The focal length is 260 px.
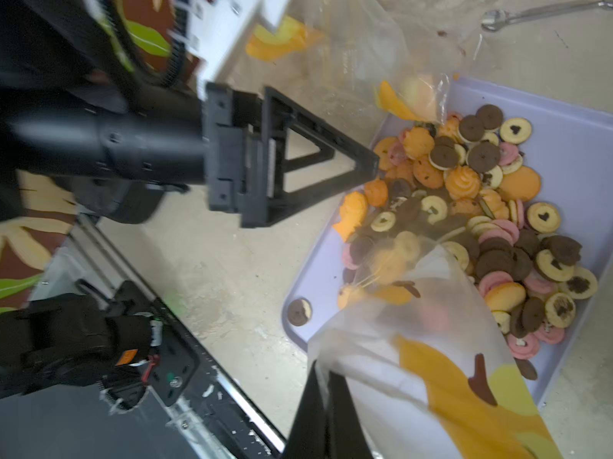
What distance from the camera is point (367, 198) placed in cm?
32.6

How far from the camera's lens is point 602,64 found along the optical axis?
27.2 cm

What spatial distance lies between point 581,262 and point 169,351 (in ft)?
1.680

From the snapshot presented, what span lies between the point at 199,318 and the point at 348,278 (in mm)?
233

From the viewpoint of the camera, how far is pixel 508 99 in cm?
29.7

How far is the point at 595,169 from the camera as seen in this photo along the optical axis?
25.1 cm

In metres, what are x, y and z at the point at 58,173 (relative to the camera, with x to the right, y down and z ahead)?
(-0.144, -0.030, 0.160)

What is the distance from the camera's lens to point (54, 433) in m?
0.438

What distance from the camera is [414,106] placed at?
252 mm

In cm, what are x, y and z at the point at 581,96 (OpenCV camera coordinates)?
(31.5, -14.2, 27.3)

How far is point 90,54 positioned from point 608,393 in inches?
17.31

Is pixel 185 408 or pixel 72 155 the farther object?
pixel 185 408

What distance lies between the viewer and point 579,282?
0.229 meters

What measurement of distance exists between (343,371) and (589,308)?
293mm

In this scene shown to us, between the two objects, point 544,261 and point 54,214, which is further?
point 54,214

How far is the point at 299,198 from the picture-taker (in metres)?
0.149
